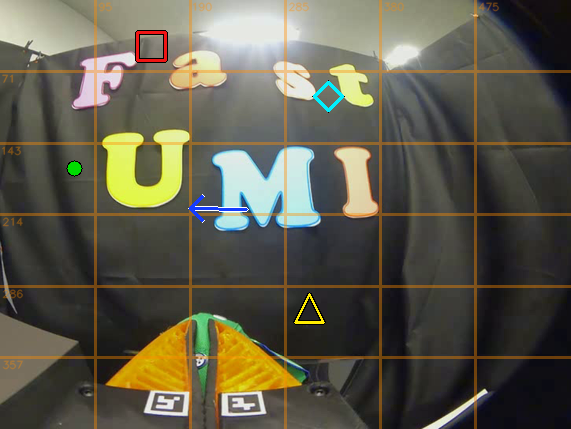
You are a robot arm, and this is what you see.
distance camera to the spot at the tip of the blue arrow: 32.5 in
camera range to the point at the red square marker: 31.9 in
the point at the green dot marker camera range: 27.2 in
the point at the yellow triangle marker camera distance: 35.3 in
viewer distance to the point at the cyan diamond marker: 37.6 in
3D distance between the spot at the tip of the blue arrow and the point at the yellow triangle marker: 23.5 in
